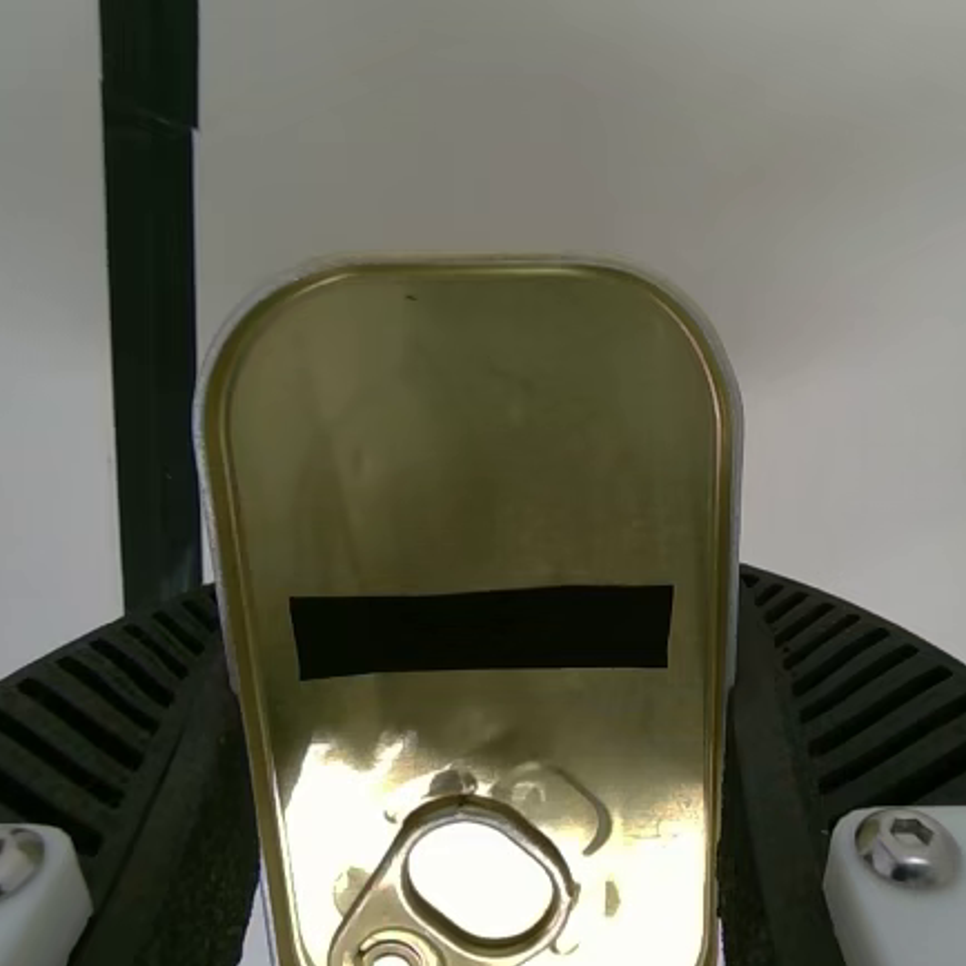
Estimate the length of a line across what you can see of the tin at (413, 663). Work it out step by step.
True size ≈ 5.3 cm
Edge pixels: (230, 663), (733, 663)
Apparent size = 733 − 230 = 503 px
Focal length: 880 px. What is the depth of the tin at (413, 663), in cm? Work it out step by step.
Distance from the camera = focal length × true size ÷ apparent size = 880 × 5.3 ÷ 503 = 9.3 cm
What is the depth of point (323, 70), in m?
0.179
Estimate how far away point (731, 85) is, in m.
0.182
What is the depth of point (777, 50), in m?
0.181
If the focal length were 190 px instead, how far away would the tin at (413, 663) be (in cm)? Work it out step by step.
Distance from the camera = focal length × true size ÷ apparent size = 190 × 5.3 ÷ 503 = 2.0 cm
